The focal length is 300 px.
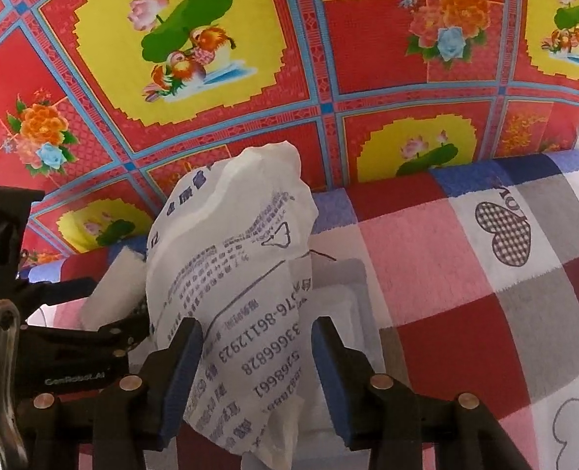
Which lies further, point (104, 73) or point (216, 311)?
point (104, 73)

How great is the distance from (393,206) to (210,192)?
0.14 m

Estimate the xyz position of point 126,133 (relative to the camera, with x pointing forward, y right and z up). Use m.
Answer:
(0.177, -0.109, 0.071)

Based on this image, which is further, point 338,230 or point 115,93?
point 338,230

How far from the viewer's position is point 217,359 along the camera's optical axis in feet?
0.37

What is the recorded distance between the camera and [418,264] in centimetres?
18.7

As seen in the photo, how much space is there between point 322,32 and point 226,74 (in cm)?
6.1

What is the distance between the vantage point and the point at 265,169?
137 millimetres

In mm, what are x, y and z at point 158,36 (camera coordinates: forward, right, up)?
(129, -69, 111)

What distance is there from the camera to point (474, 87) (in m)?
0.17

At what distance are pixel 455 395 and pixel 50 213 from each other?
0.35 meters

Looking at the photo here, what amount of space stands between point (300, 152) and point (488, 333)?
17.7cm

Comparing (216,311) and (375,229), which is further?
(375,229)

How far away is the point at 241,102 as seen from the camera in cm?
17.6

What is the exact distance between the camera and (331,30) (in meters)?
0.14

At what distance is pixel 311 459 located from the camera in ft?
0.39

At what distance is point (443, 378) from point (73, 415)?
175 millimetres

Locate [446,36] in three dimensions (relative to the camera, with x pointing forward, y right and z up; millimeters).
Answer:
(142, 103, 126)

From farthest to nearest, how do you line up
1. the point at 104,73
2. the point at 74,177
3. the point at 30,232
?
the point at 30,232 → the point at 74,177 → the point at 104,73

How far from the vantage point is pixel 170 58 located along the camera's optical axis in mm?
142

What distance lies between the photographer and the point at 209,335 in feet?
0.38

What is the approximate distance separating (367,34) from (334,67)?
30 mm

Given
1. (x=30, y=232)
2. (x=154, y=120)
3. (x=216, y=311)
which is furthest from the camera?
(x=30, y=232)
